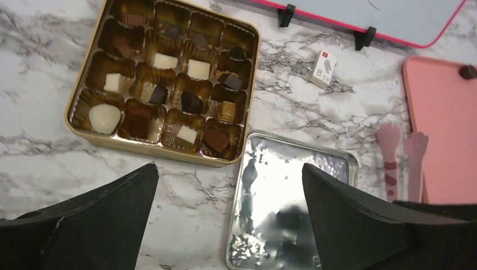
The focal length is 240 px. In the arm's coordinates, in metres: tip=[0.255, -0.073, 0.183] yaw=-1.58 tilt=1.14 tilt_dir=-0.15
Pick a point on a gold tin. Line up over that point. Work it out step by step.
Gold tin: at (123, 31)
Going straight down, the gripper lands at: (193, 183)
Gap right in the image ≈ -0.093 m
Gap up in the image ≈ 0.168 m
Image right, in the arm's axes = (cos(yaw), sin(yaw)) = (cos(-1.58), sin(-1.58)) = (-0.009, -1.000)
Image up, in the arm's axes = (-sin(yaw), cos(yaw)) = (1.000, -0.009)
Move = gap right * image right + gap up * image up = -0.093 * (-0.009, -1.000) + 0.168 * (1.000, -0.009) = (0.169, 0.091) m
New position = tip + move = (0.255, -0.073) + (0.169, 0.091) = (0.424, 0.018) m
Length of the move = sqrt(0.169^2 + 0.091^2) = 0.192 m
Lined up before the move (within 0.02 m)? 0.192 >= 0.02, so no
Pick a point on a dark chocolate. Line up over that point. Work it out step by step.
Dark chocolate: at (229, 80)
Going straight down, the gripper lands at: (193, 183)
Gap right in the image ≈ 0.031 m
Gap up in the image ≈ 0.122 m
Image right, in the arm's axes = (cos(yaw), sin(yaw)) = (cos(-1.58), sin(-1.58)) = (-0.009, -1.000)
Image up, in the arm's axes = (-sin(yaw), cos(yaw)) = (1.000, -0.009)
Move = gap right * image right + gap up * image up = 0.031 * (-0.009, -1.000) + 0.122 * (1.000, -0.009) = (0.122, -0.032) m
New position = tip + move = (0.255, -0.073) + (0.122, -0.032) = (0.377, -0.105) m
Length of the move = sqrt(0.122^2 + (-0.032)^2) = 0.126 m
Lined up before the move (within 0.02 m)? 0.126 >= 0.02, so no
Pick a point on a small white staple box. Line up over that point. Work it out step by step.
Small white staple box: at (325, 62)
Going straight down, the gripper lands at: (193, 183)
Gap right in the image ≈ 0.195 m
Gap up in the image ≈ 0.191 m
Image right, in the arm's axes = (cos(yaw), sin(yaw)) = (cos(-1.58), sin(-1.58)) = (-0.009, -1.000)
Image up, in the arm's axes = (-sin(yaw), cos(yaw)) = (1.000, -0.009)
Move = gap right * image right + gap up * image up = 0.195 * (-0.009, -1.000) + 0.191 * (1.000, -0.009) = (0.189, -0.197) m
New position = tip + move = (0.255, -0.073) + (0.189, -0.197) = (0.444, -0.270) m
Length of the move = sqrt(0.189^2 + (-0.197)^2) = 0.273 m
Lined up before the move (within 0.02 m)? 0.273 >= 0.02, so no
